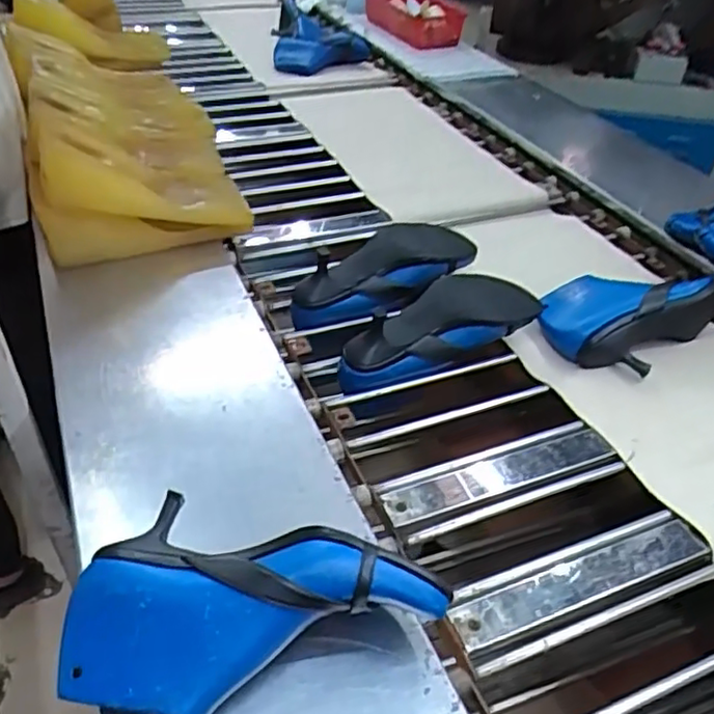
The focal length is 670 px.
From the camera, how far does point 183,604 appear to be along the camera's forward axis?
0.458 metres

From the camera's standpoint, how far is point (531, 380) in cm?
81.7

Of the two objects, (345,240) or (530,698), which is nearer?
(530,698)

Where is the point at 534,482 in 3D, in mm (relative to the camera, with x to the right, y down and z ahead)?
(186, 131, 696)

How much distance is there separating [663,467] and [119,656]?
1.867ft

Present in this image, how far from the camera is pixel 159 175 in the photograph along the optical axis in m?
1.013

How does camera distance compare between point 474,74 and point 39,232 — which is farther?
point 474,74

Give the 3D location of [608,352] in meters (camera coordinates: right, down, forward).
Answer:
(0.313, -0.006, 0.830)

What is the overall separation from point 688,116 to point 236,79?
1.411 meters

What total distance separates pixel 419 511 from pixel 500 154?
3.240 ft

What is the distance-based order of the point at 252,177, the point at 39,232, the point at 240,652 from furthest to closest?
the point at 252,177 → the point at 39,232 → the point at 240,652

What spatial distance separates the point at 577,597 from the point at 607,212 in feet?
2.692

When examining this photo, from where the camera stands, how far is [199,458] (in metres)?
0.645

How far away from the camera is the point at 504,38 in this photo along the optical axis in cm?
232.6

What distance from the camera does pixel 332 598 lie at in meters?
0.457

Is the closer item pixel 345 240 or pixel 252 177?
pixel 345 240

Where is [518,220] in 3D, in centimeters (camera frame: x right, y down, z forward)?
(29.0, -24.6, 119.9)

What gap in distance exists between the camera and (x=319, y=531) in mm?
480

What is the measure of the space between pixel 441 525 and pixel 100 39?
1.303 meters

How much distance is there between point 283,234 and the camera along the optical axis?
1.073m

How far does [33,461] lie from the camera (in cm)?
77.2

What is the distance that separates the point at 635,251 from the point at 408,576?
2.807 ft

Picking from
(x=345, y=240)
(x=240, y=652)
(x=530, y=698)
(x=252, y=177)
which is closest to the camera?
(x=240, y=652)
